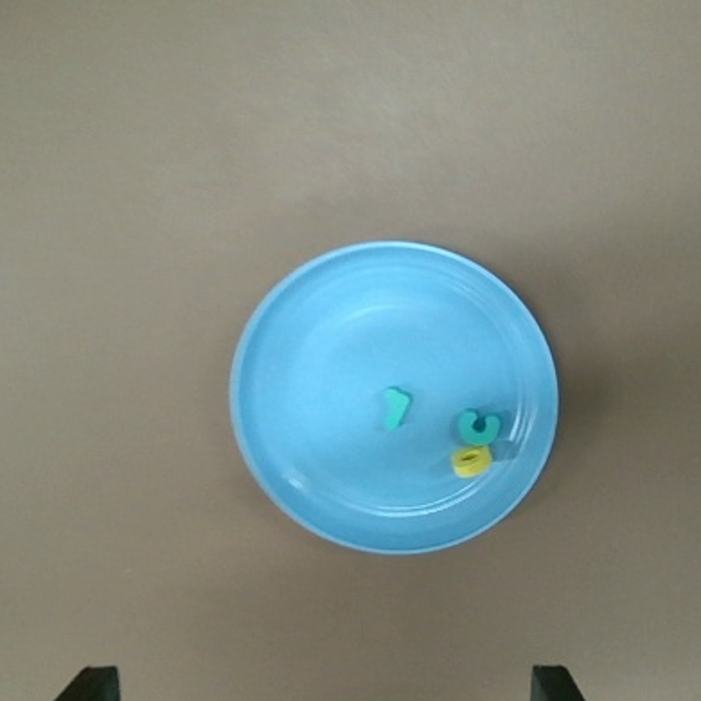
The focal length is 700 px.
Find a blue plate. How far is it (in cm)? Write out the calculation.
Pixel: (372, 319)
Edge pixels: (230, 397), (558, 397)
Size in pixels = 558 − 230 = 328 px
Actual size ≈ 19.7 cm
Depth = focal length × actual size ÷ size in pixels = 700 × 19.7 ÷ 328 = 42.0 cm
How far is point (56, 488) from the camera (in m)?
0.486
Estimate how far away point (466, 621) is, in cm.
48.6
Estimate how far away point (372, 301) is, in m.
0.423
